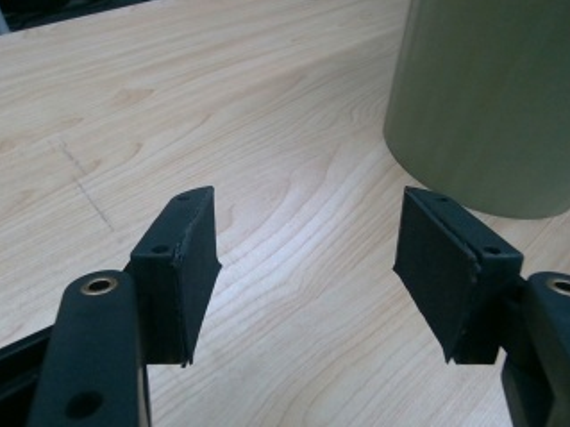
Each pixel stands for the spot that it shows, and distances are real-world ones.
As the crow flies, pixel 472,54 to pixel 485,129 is 4.5 cm.
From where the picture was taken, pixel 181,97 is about 34.0 cm away.
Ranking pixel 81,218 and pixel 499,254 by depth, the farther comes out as pixel 81,218.
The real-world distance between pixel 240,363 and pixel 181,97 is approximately 24.0 cm.
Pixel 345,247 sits 24.4 cm from the camera.
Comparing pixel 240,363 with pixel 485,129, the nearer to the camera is pixel 240,363.
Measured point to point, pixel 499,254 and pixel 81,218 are 23.9 cm apart.
